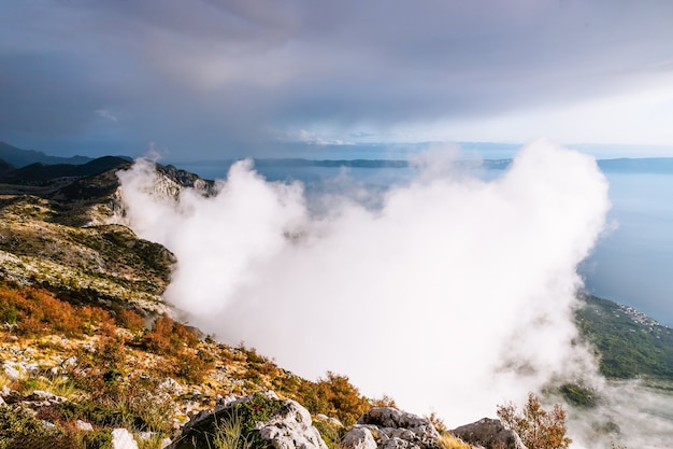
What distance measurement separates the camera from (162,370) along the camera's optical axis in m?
20.5

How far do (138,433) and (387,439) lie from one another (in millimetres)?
8782

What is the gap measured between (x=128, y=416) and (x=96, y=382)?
5.45 m

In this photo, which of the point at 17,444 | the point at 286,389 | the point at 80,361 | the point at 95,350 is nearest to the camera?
the point at 17,444

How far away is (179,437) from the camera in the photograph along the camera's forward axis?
9203mm

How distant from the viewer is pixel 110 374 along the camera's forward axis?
619 inches

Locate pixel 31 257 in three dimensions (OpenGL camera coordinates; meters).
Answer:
(-65.58, -7.17, -71.25)

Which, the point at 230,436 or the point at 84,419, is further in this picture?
the point at 84,419

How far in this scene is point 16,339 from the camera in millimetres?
18656

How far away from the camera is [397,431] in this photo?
47.0ft

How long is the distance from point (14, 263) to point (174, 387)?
54865 millimetres

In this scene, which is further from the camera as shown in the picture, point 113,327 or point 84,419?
point 113,327

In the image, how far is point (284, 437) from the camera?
846 centimetres

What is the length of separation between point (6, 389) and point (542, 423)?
86.8 feet

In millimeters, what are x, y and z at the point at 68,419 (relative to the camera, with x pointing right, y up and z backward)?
(-7467, -5417, -9219)

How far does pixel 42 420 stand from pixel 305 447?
6.97m

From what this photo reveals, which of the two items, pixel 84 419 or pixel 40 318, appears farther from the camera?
pixel 40 318

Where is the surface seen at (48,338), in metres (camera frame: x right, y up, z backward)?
(-17.63, -6.98, -20.30)

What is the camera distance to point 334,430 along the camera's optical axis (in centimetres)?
1340

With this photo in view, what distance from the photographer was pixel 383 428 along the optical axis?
51.0 ft

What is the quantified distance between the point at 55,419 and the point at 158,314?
198 ft

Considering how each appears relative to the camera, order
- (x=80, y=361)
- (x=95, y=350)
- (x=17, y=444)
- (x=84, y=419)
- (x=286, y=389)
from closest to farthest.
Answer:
(x=17, y=444) < (x=84, y=419) < (x=80, y=361) < (x=95, y=350) < (x=286, y=389)

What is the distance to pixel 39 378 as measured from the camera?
14016 millimetres
